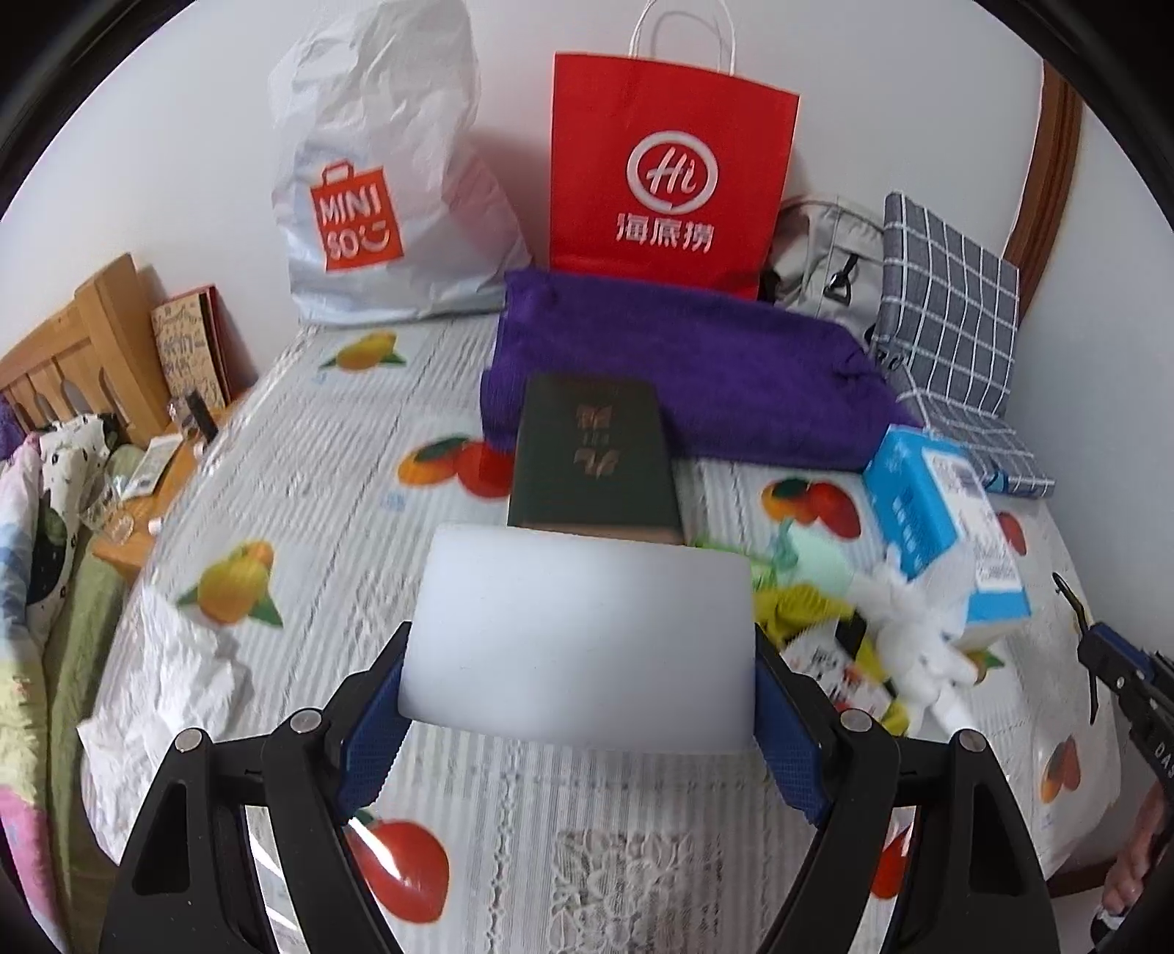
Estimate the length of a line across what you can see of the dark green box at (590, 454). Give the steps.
Physical span ≈ 7.5 cm
Edges: (517, 447), (670, 463)
Span in the image = √((670 − 517)² + (463 − 447)²) = 154 px
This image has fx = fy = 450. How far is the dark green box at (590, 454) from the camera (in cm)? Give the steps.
Distance = focal length × physical span ÷ span in the image = 450 × 7.5 ÷ 154 = 21.9 cm
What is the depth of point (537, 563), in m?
0.100
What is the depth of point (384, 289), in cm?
35.0
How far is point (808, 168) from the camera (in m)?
0.381
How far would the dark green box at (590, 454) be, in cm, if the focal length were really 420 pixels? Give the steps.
Distance = focal length × physical span ÷ span in the image = 420 × 7.5 ÷ 154 = 20.5 cm
